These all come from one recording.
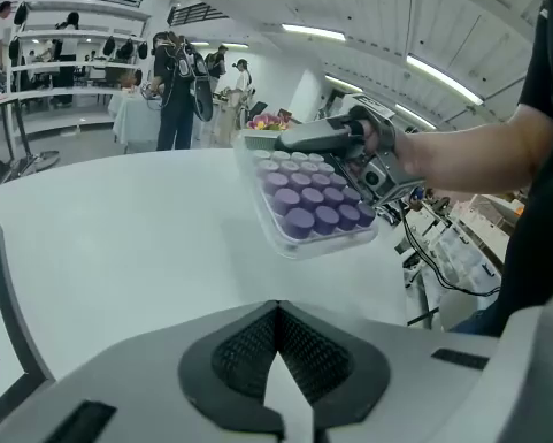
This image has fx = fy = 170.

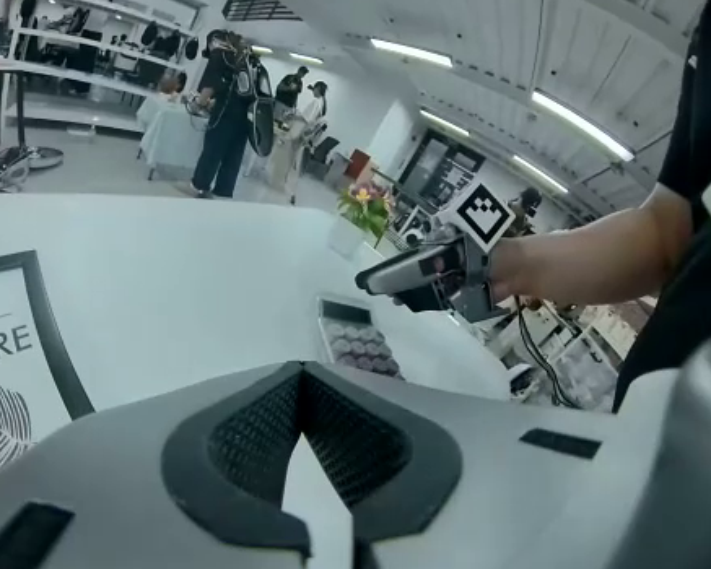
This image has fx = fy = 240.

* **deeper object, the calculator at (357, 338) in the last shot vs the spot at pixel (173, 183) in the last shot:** spot at pixel (173, 183) in the last shot
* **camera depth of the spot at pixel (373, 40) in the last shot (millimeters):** 2426
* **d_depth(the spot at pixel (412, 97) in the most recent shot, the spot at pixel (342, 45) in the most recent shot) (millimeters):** 936
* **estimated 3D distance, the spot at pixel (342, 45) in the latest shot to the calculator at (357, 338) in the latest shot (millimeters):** 5257
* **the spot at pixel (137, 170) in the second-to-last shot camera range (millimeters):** 263
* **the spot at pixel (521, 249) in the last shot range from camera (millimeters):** 288
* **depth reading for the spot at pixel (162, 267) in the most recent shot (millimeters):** 208
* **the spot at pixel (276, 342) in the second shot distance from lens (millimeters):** 241
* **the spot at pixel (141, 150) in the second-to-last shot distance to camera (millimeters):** 1842
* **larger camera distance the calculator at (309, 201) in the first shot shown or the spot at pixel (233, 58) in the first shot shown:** spot at pixel (233, 58) in the first shot shown
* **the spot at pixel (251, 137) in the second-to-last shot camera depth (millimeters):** 166
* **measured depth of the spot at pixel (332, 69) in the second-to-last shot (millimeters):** 3879
